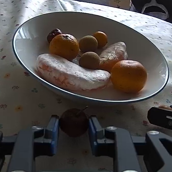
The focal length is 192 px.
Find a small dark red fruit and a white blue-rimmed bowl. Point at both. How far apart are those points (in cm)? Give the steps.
Small dark red fruit: at (74, 121), depth ≈ 14.0 cm
White blue-rimmed bowl: at (31, 31), depth ≈ 25.9 cm
Gap across the image ≈ 11.2 cm
Depth gap = 25.9 - 14.0 = 11.9 cm
Total distance = sqrt(gap across the image^2 + depth gap^2) = sqrt(11.2^2 + 11.9^2) = 16.3 cm
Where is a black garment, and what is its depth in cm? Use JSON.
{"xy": [164, 0], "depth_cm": 103.2}
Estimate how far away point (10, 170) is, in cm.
6.1
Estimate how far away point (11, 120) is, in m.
0.174
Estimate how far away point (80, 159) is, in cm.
15.6
